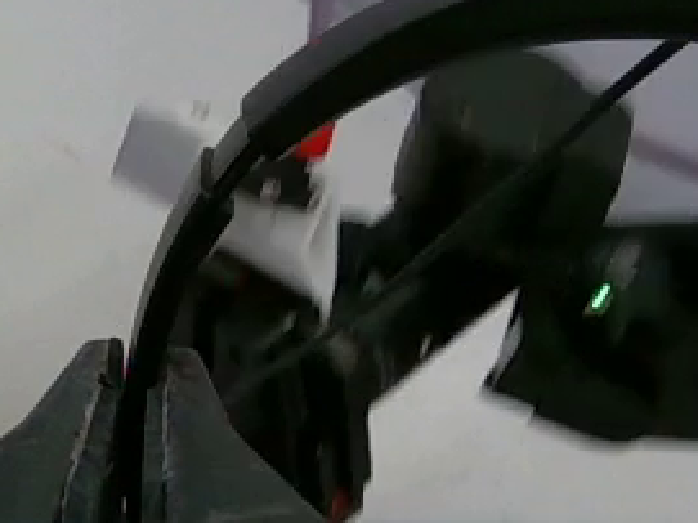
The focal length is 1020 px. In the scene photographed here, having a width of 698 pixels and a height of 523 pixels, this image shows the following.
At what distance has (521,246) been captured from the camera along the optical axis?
1.192 feet

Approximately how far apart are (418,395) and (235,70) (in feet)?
0.953

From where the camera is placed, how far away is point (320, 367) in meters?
0.336

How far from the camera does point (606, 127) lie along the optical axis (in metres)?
0.350

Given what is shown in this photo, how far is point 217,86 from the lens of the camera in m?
0.767

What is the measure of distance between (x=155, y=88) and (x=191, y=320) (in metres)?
0.437

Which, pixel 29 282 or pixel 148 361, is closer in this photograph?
pixel 148 361

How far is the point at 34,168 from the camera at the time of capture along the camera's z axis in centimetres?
65.7

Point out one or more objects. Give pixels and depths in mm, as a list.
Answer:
- headphones (534, 3): 112 mm
- green light (601, 300): 378 mm

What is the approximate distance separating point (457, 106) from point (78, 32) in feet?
1.590

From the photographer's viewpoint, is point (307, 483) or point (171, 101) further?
point (171, 101)

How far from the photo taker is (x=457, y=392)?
68.9 centimetres

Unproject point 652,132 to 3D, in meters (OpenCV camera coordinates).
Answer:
(0.224, -0.097, 0.804)

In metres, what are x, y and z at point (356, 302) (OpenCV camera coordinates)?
(0.002, 0.015, 0.368)

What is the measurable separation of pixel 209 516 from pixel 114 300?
0.559 m

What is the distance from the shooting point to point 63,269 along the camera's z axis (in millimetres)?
623

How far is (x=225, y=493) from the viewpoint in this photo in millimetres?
89

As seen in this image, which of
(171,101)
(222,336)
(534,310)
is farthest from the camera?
(171,101)
